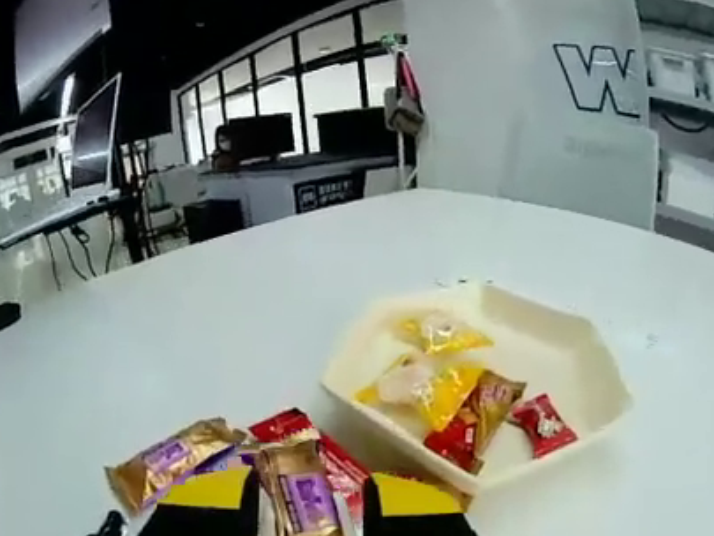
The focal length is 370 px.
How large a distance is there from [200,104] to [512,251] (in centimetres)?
559.1

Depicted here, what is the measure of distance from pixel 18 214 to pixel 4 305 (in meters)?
6.054

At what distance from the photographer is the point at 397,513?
0.074 meters

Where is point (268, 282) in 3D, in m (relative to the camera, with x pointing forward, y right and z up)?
(0.447, -0.108, -0.018)

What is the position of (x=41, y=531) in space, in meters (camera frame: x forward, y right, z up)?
(0.110, -0.174, -0.147)

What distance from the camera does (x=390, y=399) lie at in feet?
0.715

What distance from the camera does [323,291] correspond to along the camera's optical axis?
418 millimetres

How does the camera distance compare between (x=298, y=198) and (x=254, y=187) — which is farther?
(x=254, y=187)

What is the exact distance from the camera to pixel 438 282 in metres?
0.425

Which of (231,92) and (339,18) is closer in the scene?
(339,18)

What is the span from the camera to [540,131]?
6.782 ft

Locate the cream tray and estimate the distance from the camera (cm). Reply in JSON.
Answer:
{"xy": [579, 364], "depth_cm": 24.6}

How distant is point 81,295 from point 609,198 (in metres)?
2.509

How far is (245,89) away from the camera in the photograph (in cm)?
443.6

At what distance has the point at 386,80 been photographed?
316.1cm

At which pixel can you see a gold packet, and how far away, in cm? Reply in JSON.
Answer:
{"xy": [171, 461], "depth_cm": 17.1}

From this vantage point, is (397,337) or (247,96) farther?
(247,96)

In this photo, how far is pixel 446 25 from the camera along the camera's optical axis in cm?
206.1

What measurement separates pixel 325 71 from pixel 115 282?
375.8 centimetres
